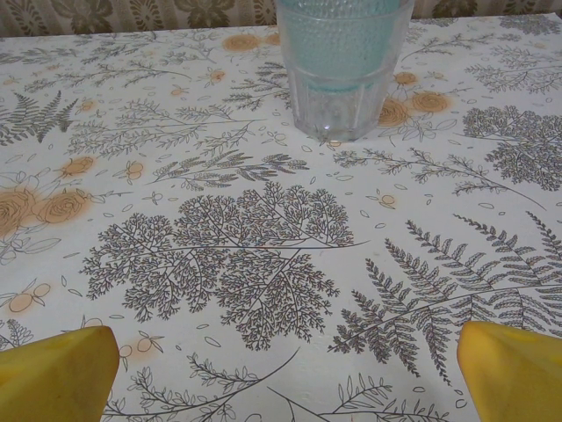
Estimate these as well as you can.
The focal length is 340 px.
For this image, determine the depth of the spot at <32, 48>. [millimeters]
About 378 mm from the camera.

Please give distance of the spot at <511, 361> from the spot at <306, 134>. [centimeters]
21.0 cm

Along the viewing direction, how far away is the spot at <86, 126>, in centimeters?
28.1 cm from the camera.

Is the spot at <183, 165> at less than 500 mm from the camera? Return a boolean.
True

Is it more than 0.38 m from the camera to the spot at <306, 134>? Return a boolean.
False

